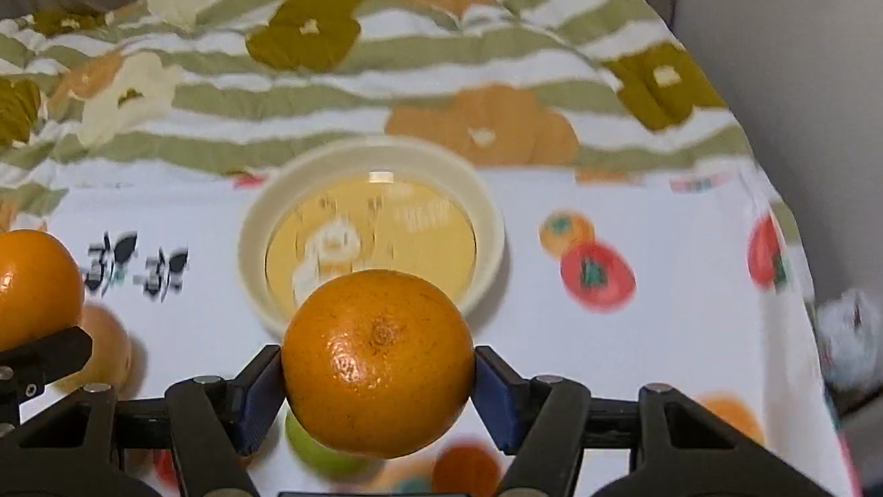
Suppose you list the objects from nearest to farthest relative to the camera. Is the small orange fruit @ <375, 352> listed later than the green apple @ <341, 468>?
no
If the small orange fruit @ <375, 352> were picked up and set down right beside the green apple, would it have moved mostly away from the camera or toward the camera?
away from the camera
